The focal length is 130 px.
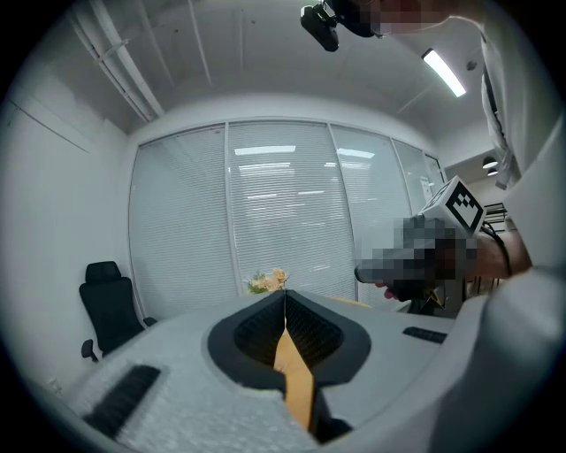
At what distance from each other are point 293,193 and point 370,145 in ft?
4.139

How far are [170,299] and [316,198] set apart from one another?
161.0 centimetres

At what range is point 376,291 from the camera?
46.74 inches

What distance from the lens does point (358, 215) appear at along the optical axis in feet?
3.985

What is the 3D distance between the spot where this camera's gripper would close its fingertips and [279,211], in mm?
1002

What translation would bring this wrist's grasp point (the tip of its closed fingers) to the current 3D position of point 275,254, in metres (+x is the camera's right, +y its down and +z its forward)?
(-0.072, 0.176, 0.956)

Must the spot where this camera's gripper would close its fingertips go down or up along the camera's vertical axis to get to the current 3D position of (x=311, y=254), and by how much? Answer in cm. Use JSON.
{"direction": "down", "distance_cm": 18.8}

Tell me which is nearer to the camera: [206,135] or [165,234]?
[165,234]

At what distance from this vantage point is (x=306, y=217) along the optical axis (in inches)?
44.49

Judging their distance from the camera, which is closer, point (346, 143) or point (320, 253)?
point (320, 253)

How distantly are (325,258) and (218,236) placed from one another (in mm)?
918

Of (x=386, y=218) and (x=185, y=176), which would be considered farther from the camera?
(x=386, y=218)

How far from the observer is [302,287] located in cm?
107.8

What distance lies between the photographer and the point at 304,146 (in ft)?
3.880

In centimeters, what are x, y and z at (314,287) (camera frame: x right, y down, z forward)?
(27.3, 54.4, 109.5)

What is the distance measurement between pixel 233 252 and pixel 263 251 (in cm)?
24.7

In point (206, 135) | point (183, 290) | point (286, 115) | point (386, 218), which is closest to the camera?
point (183, 290)

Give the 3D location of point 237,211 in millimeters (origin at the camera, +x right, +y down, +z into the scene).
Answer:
(-372, -116, 1045)

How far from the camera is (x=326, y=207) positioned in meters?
1.168

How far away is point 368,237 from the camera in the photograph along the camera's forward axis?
3.997ft

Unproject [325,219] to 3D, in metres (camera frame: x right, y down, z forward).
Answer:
(0.380, -0.057, 1.157)

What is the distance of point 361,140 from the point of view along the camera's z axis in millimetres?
1318

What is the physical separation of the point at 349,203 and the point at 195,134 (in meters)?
1.668

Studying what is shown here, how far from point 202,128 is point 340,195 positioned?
4.998 feet

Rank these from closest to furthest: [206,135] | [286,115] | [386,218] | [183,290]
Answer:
[183,290] → [206,135] → [286,115] → [386,218]

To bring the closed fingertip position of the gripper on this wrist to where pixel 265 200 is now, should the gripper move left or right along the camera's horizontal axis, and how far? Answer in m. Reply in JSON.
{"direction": "left", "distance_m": 0.153}

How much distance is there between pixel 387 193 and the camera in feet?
4.325
